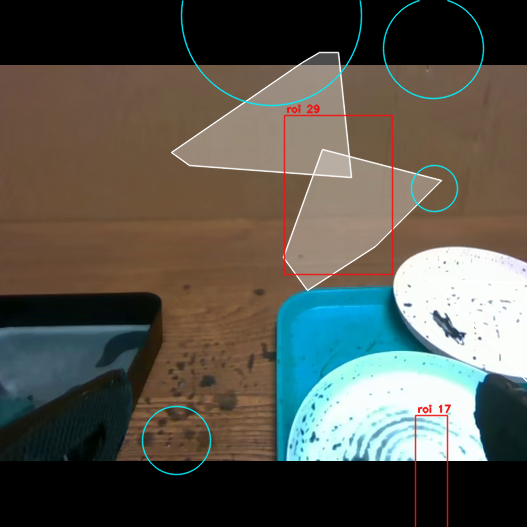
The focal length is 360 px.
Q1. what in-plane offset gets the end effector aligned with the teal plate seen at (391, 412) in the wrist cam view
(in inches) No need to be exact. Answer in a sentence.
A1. You'd go 3 inches right and 6 inches down.

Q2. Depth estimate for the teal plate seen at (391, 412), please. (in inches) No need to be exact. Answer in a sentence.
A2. I'd estimate 11 inches.

